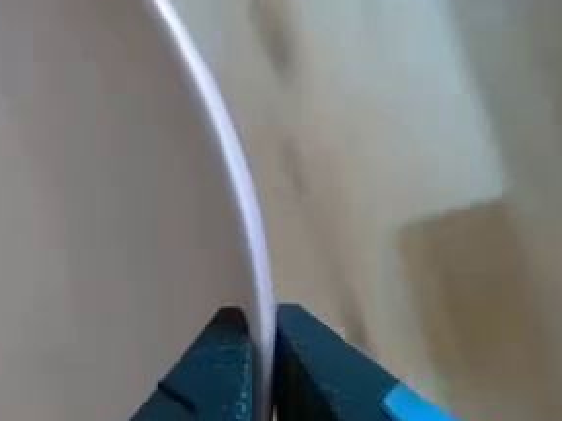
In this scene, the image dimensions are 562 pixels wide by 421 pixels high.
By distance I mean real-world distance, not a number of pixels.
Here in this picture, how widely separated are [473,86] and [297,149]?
0.053 metres

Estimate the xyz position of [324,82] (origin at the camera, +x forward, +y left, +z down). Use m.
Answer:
(0.199, -0.013, -0.039)

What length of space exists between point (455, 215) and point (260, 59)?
0.077 meters

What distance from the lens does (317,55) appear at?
20.0 centimetres

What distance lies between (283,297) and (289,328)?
0.354 ft

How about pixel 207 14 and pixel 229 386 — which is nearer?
pixel 229 386

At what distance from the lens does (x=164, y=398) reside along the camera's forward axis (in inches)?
2.77

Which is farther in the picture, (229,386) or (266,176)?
(266,176)

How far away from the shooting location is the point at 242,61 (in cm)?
20.6

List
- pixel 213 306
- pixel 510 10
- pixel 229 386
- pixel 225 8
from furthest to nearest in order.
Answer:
pixel 225 8 > pixel 510 10 > pixel 213 306 > pixel 229 386

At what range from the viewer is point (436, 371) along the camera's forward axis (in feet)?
0.627

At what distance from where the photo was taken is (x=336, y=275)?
0.651 ft

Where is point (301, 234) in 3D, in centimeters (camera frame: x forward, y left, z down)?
(20.1, -0.6, 0.8)

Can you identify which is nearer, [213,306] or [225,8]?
[213,306]

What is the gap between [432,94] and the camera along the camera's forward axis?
0.191 meters

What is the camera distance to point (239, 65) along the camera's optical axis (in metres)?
0.207

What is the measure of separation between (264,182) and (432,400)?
8.3cm

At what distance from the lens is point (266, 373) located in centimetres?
9.0

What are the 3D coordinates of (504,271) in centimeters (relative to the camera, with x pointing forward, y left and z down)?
(18.6, -6.2, 1.7)

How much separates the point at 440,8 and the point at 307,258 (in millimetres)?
83

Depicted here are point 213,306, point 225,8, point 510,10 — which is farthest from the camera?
point 225,8

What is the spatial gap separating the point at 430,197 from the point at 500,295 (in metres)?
0.034

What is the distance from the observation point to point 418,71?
192 mm
